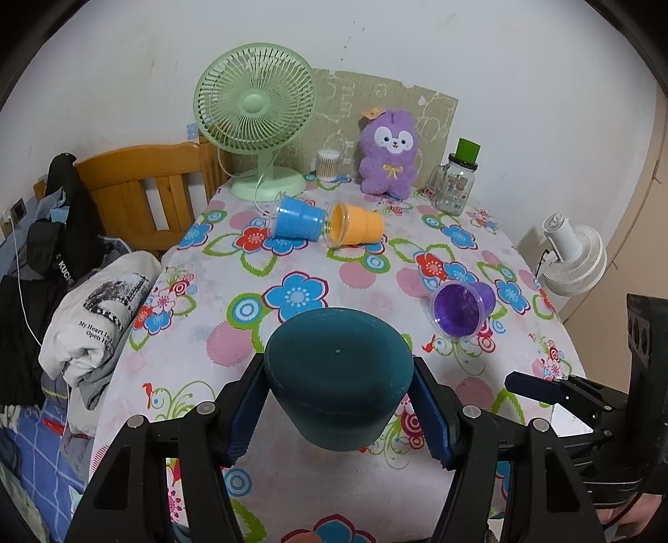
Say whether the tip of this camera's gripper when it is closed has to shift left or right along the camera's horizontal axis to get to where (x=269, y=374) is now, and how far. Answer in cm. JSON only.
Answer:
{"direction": "left", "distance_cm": 2.7}

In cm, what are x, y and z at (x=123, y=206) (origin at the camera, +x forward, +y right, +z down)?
(58.8, -69.4, -27.4)

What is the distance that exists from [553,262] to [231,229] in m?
0.942

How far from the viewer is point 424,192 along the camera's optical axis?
637 millimetres

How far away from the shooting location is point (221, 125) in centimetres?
34.3

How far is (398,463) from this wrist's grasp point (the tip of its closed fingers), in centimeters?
15.8

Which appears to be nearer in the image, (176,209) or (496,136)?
(496,136)

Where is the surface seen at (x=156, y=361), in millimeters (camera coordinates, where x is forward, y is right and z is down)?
(236, -208, 82)

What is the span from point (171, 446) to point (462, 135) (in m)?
0.778

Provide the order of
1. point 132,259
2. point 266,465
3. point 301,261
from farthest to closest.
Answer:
1. point 132,259
2. point 301,261
3. point 266,465

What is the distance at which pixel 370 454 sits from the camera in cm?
20.6

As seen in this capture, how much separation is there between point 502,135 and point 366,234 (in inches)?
22.45

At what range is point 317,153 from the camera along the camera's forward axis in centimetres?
56.6

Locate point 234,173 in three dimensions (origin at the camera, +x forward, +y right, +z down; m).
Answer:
(0.606, -0.276, -0.317)

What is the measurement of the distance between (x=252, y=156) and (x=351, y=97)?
0.294 meters

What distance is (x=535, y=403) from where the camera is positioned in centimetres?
24.5

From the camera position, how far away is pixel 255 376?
0.098 meters

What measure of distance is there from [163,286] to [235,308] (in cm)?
12.7

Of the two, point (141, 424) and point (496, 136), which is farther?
point (496, 136)

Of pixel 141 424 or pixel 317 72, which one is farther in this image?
pixel 317 72

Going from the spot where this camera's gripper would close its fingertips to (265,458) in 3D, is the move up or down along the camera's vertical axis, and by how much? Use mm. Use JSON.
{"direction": "down", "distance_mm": 118}

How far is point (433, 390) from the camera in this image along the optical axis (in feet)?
0.291

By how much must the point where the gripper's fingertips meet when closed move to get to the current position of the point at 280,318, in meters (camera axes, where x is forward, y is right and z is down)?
(0.173, -0.067, -0.001)

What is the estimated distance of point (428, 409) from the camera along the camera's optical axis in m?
0.083

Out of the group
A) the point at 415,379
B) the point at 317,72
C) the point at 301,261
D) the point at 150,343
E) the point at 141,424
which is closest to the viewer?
the point at 141,424

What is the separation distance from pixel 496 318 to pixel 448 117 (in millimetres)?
519

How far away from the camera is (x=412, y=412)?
0.783ft
